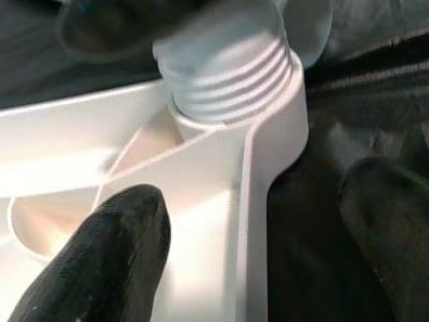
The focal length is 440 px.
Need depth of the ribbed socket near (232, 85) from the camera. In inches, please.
5.3
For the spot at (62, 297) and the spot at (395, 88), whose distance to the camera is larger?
spot at (395, 88)
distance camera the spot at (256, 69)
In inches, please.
5.2
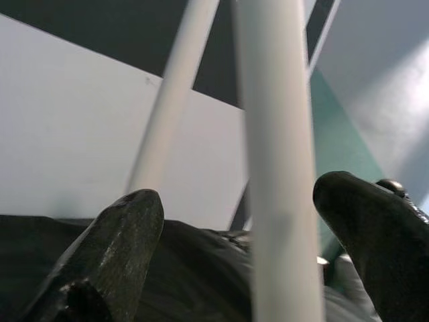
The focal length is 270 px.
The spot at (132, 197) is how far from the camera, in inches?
3.5
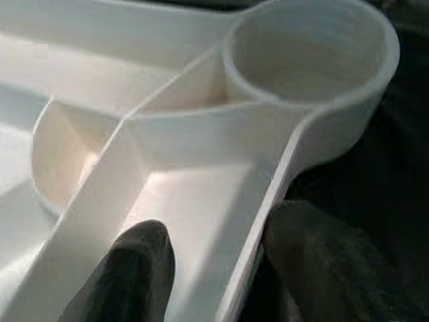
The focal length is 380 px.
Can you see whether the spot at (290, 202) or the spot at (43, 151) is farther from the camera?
spot at (43, 151)
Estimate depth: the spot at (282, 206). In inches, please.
3.8
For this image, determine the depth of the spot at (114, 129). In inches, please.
5.9
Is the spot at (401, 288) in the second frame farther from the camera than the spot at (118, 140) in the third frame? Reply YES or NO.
NO
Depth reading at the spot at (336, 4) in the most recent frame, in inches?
5.6
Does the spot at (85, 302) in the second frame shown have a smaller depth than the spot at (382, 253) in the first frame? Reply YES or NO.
YES
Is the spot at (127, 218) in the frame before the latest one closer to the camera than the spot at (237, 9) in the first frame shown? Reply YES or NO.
YES
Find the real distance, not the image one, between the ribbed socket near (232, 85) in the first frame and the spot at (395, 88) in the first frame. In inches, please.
3.4
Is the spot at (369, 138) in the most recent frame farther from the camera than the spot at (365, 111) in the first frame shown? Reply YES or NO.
NO
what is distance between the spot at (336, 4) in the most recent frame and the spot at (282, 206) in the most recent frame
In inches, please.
3.4
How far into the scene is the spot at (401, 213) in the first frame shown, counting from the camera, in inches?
3.1
